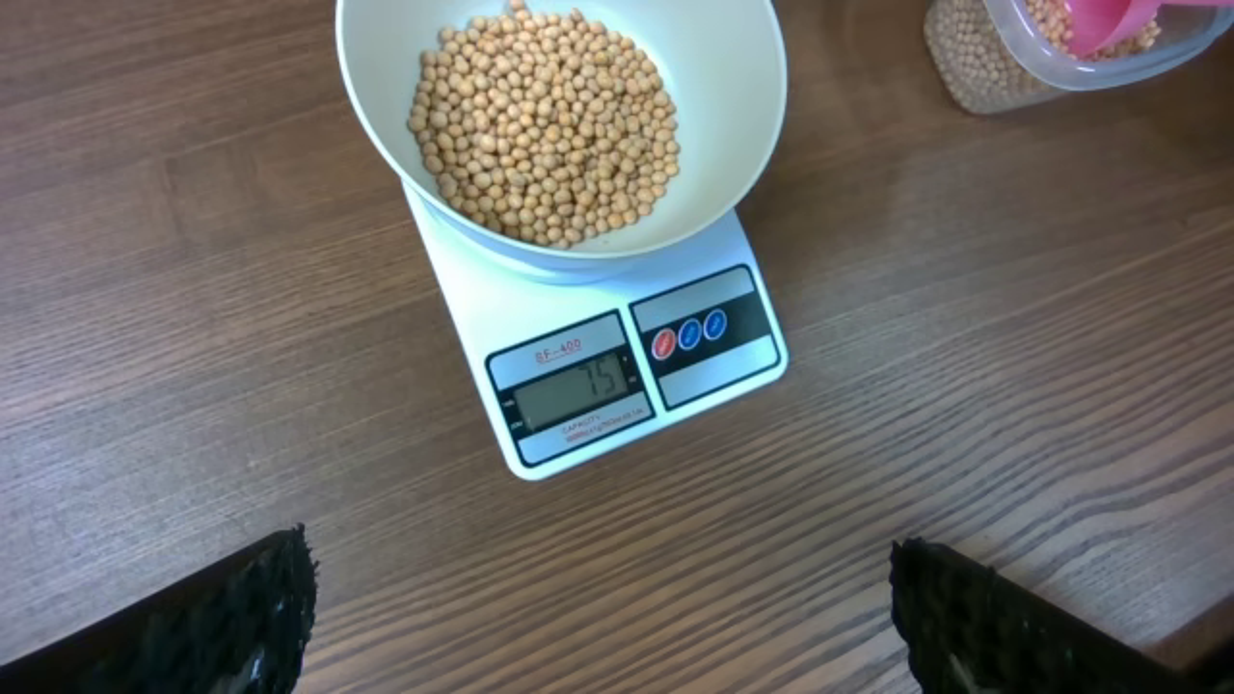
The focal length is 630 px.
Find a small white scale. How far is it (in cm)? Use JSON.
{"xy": [606, 357], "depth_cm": 30.0}
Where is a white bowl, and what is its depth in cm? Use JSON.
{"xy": [714, 41], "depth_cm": 27.7}
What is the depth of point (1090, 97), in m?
0.417
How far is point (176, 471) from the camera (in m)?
0.269
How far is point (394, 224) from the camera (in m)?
0.307
